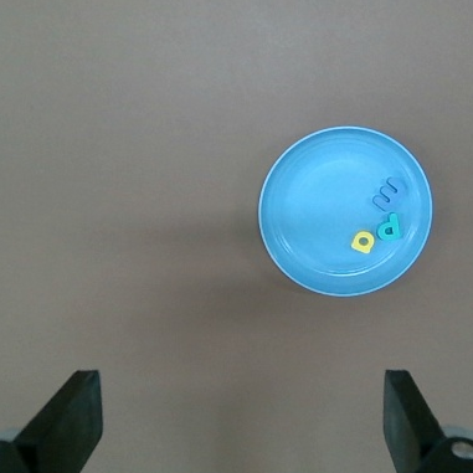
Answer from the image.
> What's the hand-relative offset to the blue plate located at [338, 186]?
Head 3.3 in right, 1.6 in up and 15.8 in forward.
